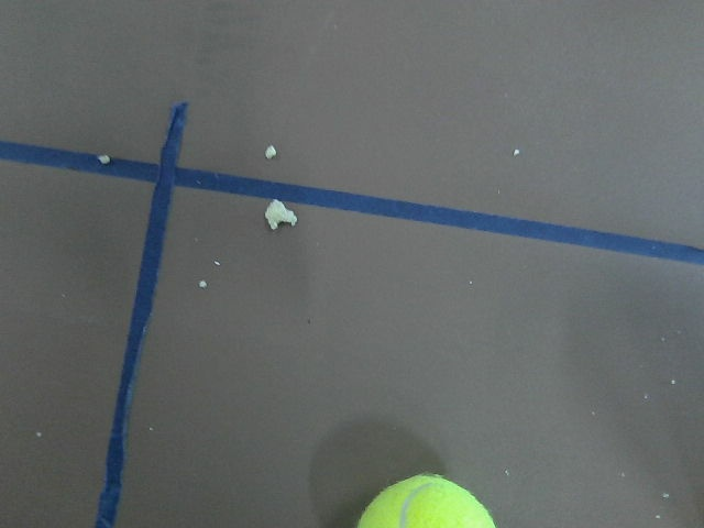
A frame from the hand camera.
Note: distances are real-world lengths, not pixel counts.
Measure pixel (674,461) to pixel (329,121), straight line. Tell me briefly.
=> About 27.0 cm.
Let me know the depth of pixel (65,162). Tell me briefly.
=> Around 26.4 cm.
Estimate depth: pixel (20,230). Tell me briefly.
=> Maybe 26.1 cm.
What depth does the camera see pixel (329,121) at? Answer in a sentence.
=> That's 27.7 cm.
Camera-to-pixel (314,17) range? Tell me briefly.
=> Roughly 27.8 cm from the viewpoint.
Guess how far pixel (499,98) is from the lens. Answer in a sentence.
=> The depth is 28.5 cm.
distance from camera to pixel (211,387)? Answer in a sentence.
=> It's about 26.6 cm away.
